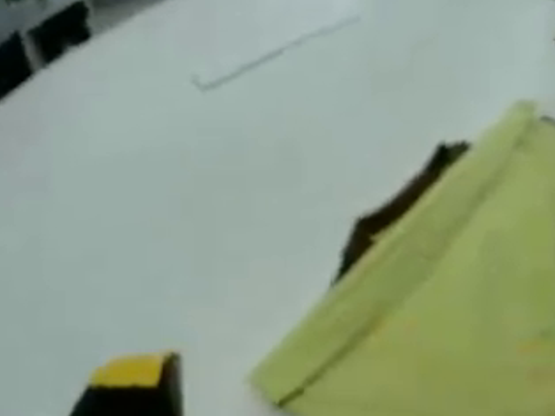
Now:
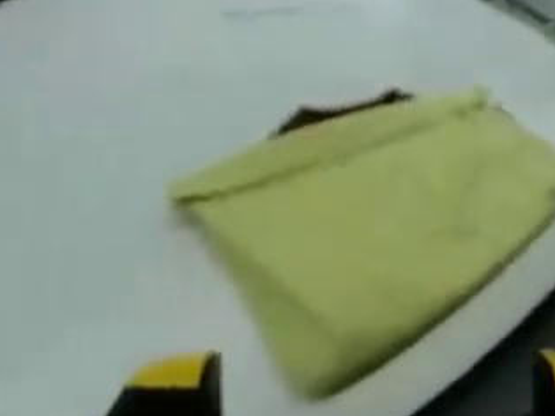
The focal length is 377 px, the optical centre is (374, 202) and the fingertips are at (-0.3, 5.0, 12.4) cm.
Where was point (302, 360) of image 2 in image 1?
out of view
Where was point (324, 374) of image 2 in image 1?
out of view
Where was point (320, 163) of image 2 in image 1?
[401, 295]
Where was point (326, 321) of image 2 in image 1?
out of view
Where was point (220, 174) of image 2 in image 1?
[302, 351]
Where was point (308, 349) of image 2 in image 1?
out of view
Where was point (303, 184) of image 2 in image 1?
[394, 325]
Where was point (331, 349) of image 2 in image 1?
out of view
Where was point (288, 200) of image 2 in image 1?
[386, 353]
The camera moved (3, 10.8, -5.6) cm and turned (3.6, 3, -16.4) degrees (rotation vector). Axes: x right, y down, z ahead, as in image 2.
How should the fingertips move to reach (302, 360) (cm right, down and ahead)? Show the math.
Same point in image 1: out of view, so can't triangulate
Estimated depth ≈ 19.2 cm
Right of the camera ≈ -4.0 cm
Down from the camera ≈ 8.7 cm
From the fingertips = (right, down, depth) − fingertips = (-4.0, 8.7, 19.2) − (-0.3, 5.0, 12.4) = (-3.7, 3.7, 6.8) cm
Between the fingers? no
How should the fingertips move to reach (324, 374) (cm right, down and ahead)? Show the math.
Same point in image 1: out of view, so can't triangulate
Estimated depth ≈ 18.8 cm
Right of the camera ≈ -2.7 cm
Down from the camera ≈ 9.3 cm
From the fingertips = (right, down, depth) − fingertips = (-2.7, 9.3, 18.8) − (-0.3, 5.0, 12.4) = (-2.4, 4.3, 6.4) cm
Between the fingers? no
